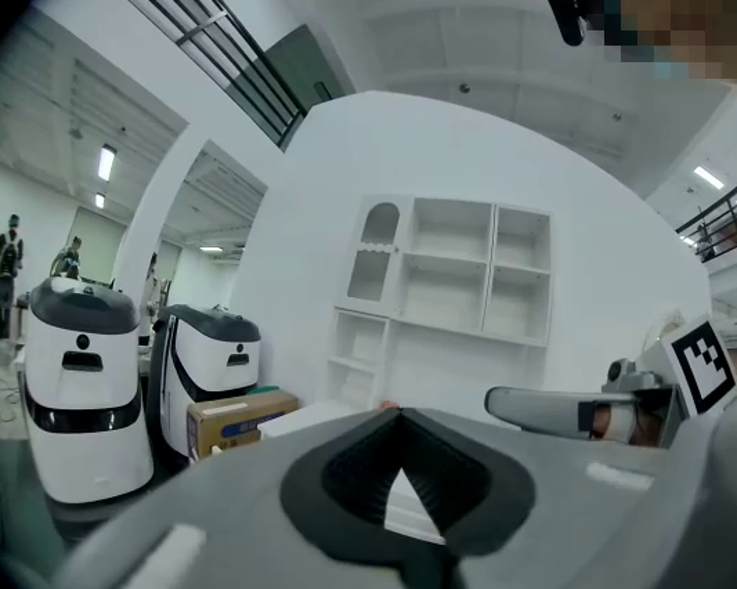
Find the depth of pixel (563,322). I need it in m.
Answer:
0.80 m
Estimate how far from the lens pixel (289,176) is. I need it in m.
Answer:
1.86 m
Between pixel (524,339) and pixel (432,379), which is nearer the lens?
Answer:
pixel (524,339)
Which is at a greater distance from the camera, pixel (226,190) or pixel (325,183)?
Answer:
pixel (226,190)
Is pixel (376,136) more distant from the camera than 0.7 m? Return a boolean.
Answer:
true
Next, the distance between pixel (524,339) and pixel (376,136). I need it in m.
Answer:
1.87 m
